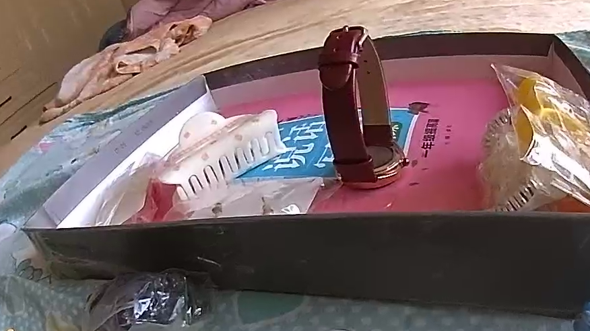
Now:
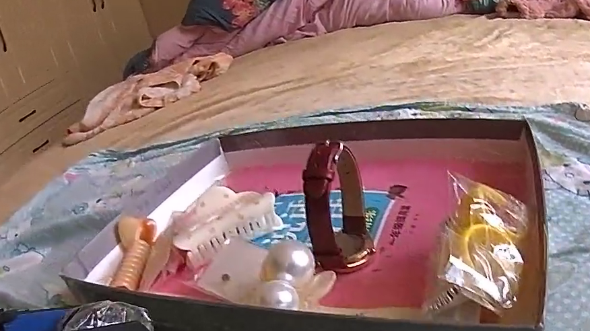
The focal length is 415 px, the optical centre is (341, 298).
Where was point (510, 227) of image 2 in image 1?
[581, 117]
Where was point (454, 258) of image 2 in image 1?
[538, 136]
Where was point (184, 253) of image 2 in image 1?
[173, 189]
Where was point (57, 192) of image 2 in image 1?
[31, 163]
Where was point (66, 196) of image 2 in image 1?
[41, 164]
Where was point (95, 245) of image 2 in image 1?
[64, 193]
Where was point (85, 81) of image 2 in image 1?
[61, 62]
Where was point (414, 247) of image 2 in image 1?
[454, 158]
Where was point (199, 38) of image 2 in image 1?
[174, 4]
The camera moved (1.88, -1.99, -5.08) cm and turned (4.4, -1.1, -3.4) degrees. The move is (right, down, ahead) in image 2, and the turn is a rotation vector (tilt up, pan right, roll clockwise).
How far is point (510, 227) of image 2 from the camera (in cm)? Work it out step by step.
In image 1: (581, 117)
Lens distortion: too large to triangulate
Depth by eye ~ 18.1 cm
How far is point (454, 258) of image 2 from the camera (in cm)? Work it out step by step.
In image 1: (538, 136)
Lens distortion: too large to triangulate
Depth by eye ~ 16.1 cm
